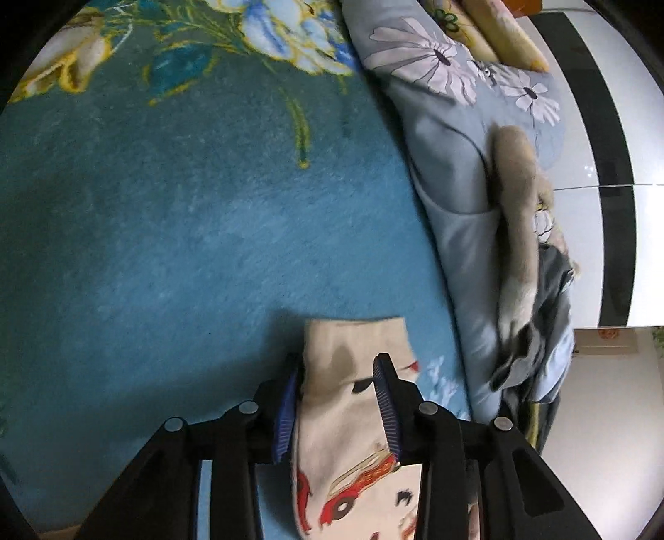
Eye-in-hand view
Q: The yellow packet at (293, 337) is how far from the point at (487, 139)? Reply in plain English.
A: The camera can't see the yellow packet from here.
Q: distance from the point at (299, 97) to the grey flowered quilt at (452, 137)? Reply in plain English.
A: Best guess: 0.127 m.
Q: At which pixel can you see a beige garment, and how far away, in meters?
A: (519, 216), 0.176 m
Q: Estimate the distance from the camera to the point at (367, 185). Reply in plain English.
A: Somewhere near 0.163 m.
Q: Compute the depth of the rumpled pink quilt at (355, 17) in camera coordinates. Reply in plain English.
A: I can't find the rumpled pink quilt in this picture.
